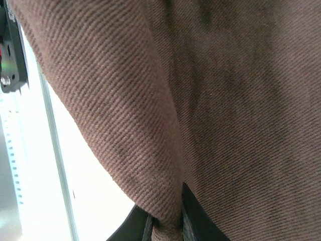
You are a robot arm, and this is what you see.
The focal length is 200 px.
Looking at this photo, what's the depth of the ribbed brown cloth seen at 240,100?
108 mm.
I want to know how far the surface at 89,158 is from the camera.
196 mm.
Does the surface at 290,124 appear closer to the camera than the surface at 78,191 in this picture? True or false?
True.
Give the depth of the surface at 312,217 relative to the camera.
96 mm.
